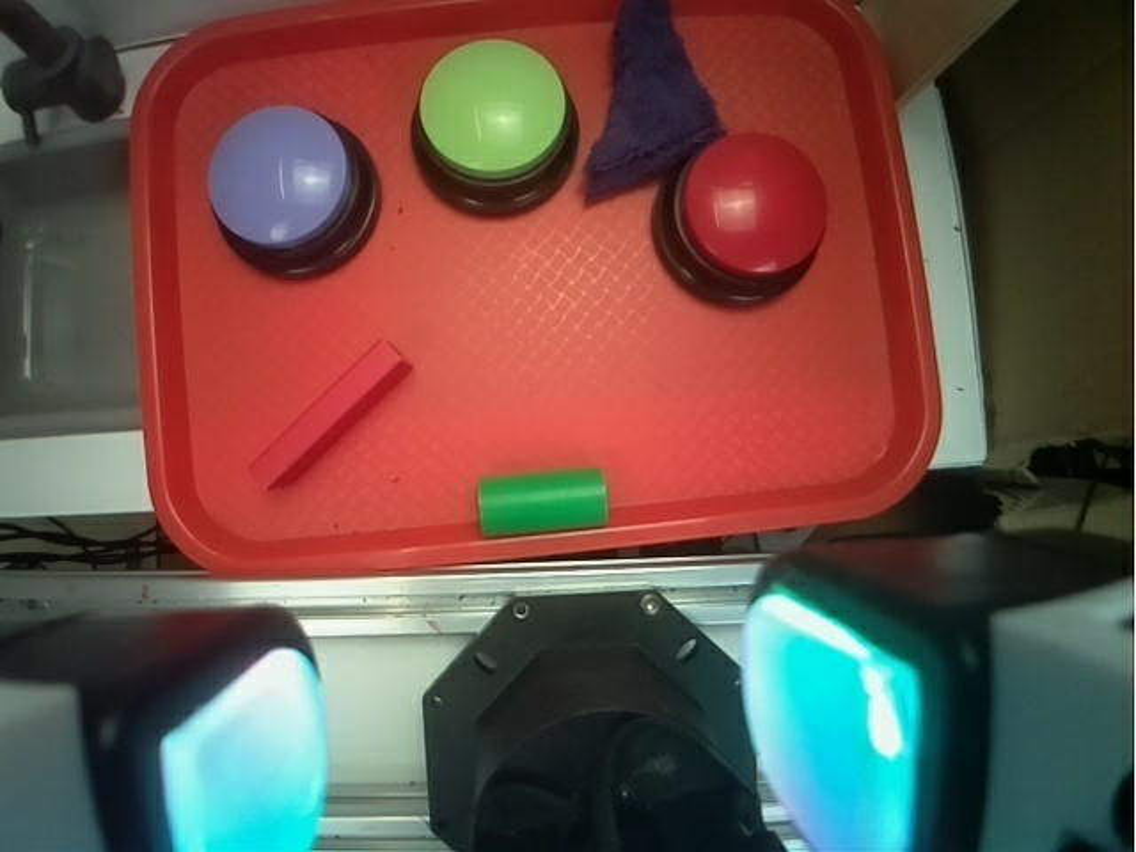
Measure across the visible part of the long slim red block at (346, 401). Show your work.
Physical size ≈ 9.0 cm
Endpoints: (261, 481), (398, 353)
Size in pixels = √((398 − 261)² + (481 − 353)²) = 187 px
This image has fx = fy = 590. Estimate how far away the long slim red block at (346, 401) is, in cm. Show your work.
Distance = focal length × physical size ÷ size in pixels = 590 × 9.0 ÷ 187 = 28.4 cm
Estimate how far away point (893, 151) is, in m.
0.303
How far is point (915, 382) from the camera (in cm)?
30.0
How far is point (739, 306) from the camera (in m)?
0.307
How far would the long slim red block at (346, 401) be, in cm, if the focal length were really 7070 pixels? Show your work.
Distance = focal length × physical size ÷ size in pixels = 7070 × 9.0 ÷ 187 = 340.3 cm
